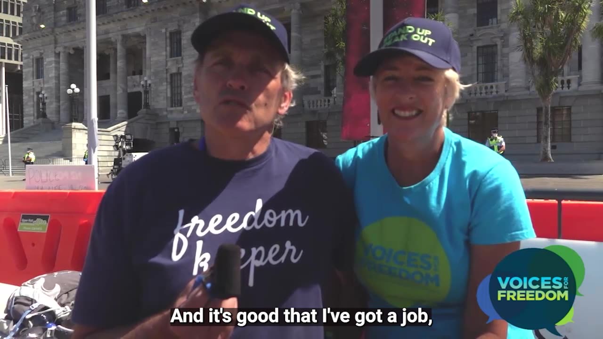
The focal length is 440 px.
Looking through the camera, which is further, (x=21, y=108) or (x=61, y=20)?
(x=21, y=108)

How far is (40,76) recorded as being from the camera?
50.9 meters

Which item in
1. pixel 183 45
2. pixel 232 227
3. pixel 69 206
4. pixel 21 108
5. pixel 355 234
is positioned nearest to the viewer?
pixel 232 227

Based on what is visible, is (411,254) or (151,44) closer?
(411,254)

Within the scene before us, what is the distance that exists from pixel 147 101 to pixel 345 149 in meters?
20.9

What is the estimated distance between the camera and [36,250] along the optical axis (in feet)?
19.2

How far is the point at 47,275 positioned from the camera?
447 cm

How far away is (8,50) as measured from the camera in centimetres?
6519

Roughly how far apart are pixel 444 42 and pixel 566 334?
108 inches

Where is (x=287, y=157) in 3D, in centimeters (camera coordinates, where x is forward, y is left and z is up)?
(212, 7, 6)

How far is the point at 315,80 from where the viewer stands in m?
36.1

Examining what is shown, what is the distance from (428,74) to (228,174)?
40.6 inches

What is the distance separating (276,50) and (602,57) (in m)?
31.6

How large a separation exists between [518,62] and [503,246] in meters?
30.2

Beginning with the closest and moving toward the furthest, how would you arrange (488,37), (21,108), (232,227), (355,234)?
(232,227)
(355,234)
(488,37)
(21,108)

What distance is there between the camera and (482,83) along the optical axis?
29891 millimetres

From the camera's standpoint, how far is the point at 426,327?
208cm

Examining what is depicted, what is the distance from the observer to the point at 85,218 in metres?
5.55

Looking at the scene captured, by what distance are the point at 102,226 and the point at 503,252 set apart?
171 cm

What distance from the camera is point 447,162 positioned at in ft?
6.96

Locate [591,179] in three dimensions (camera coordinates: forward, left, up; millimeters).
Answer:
(18938, -12439, -435)

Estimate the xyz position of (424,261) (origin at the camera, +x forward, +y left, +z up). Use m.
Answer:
(2.05, -0.57, -0.43)

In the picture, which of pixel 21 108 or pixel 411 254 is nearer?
pixel 411 254
